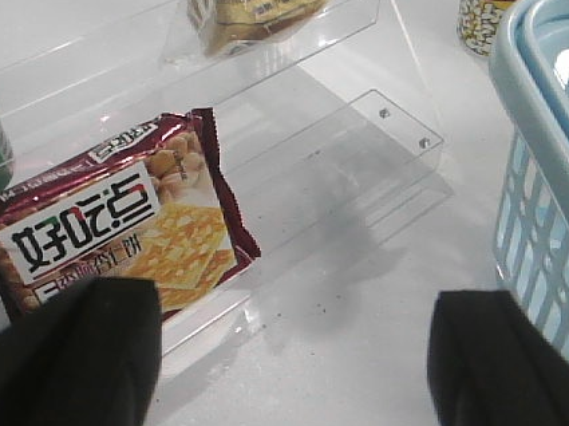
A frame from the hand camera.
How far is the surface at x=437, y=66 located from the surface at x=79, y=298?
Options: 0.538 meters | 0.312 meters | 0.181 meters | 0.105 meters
0.538 meters
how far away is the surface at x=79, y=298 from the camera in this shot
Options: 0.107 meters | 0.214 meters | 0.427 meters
0.107 meters
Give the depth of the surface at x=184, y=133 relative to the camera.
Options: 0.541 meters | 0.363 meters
0.363 meters
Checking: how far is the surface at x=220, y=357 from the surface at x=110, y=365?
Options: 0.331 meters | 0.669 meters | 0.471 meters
0.331 meters
